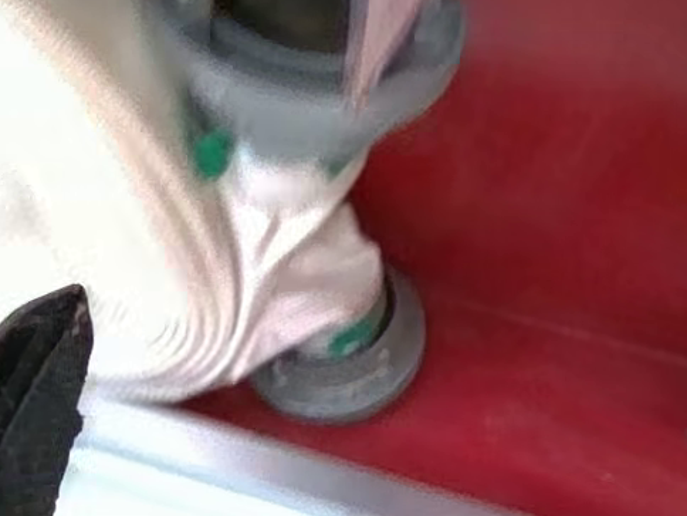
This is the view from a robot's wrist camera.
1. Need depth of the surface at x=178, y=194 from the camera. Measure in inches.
13.7 in
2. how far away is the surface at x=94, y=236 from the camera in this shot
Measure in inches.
14.9 in
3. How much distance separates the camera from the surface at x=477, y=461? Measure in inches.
20.0 in
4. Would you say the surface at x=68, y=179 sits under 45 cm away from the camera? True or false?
True
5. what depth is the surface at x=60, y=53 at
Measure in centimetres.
29.9 cm
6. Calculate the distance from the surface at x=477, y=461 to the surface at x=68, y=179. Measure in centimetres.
27.5 cm
